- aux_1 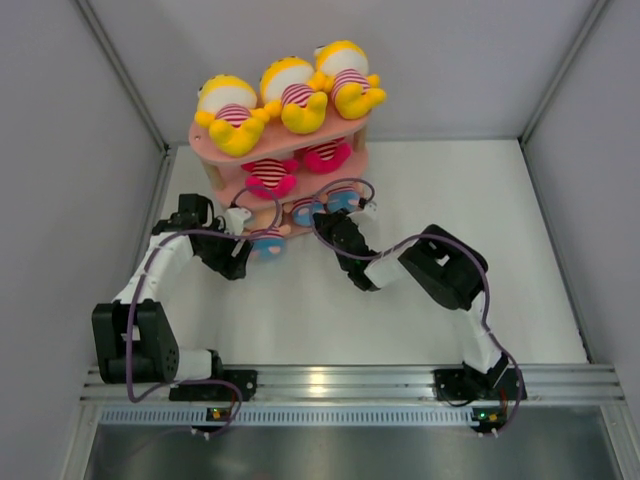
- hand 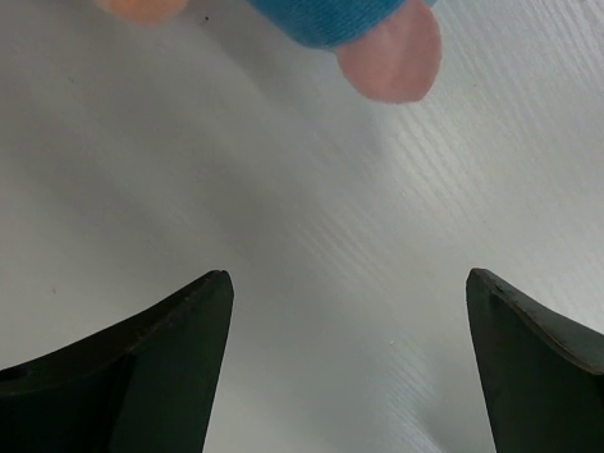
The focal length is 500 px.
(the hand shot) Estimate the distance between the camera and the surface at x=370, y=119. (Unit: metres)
0.202 m

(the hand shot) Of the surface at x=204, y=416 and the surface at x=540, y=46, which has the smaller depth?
The surface at x=204, y=416

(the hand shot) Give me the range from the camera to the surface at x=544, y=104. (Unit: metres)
0.198 m

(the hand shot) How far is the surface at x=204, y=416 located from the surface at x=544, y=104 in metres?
0.174 m

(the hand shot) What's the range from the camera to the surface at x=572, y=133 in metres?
0.203 m

